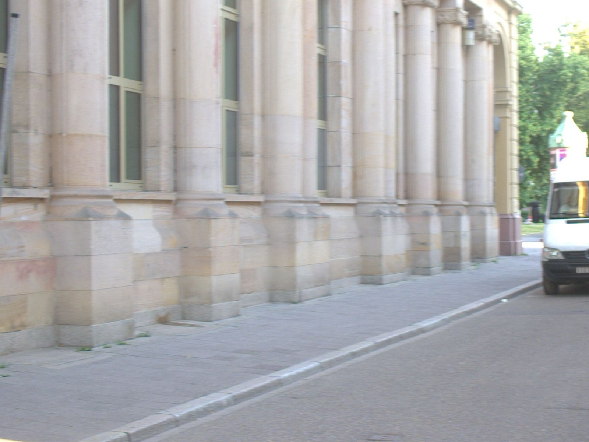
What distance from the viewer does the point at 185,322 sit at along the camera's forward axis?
15408mm

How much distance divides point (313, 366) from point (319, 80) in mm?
7750

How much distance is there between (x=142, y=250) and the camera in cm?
1410

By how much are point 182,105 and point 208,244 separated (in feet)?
5.86

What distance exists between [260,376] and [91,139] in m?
3.11

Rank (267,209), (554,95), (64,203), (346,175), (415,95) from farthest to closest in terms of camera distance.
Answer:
(554,95) → (415,95) → (346,175) → (267,209) → (64,203)

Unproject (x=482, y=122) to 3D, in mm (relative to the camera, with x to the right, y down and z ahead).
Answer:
(4666, -2430, 31379)

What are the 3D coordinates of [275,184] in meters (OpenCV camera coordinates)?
(-0.28, -0.53, 18.57)

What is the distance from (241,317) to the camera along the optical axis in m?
16.0

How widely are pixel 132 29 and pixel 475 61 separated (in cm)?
1747

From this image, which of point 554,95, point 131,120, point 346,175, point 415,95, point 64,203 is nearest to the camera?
point 64,203

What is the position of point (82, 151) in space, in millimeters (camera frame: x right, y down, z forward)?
(-2173, -704, 12900)

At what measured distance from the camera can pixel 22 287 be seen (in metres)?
12.1

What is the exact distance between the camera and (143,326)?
44.4 feet

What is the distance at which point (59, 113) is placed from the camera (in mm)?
13054

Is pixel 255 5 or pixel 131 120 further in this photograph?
pixel 255 5

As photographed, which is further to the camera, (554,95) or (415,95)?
(554,95)

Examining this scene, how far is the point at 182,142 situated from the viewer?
51.9 feet

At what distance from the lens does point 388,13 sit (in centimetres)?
2278

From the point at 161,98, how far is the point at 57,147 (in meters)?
2.81

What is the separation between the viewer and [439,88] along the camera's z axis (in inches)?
1030

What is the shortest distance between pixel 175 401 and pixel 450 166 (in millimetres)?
19436
